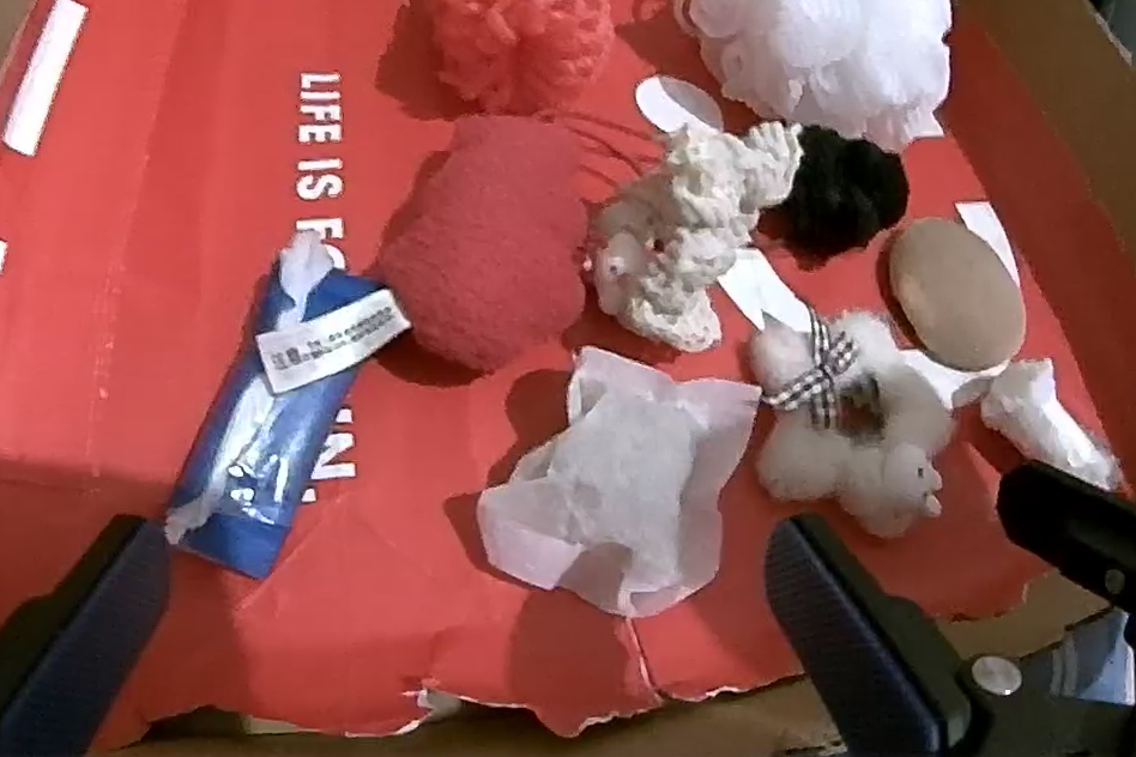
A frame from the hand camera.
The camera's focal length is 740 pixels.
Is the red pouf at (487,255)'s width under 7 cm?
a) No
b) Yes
b) Yes
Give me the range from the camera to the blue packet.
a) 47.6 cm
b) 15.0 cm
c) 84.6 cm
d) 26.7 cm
b) 15.0 cm
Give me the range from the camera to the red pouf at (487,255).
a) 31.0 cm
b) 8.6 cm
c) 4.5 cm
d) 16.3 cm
d) 16.3 cm
